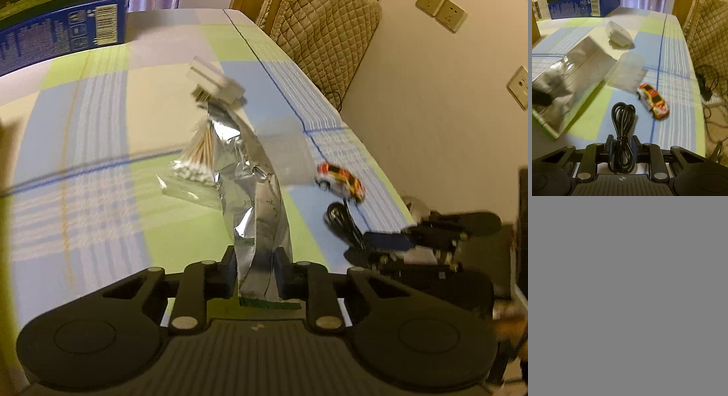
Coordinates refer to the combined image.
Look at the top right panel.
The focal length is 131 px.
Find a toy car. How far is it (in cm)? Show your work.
Location: (653, 101)
Opposite edges: (645, 107), (661, 95)
Size in pixels = √((661 − 645)² + (107 − 95)²) = 20 px
True size ≈ 3.1 cm
Distance = focal length × true size / size in pixels = 131 × 3.1 / 20 = 20.3 cm
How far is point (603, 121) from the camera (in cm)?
19.4
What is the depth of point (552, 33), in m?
0.366
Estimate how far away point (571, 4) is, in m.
0.382
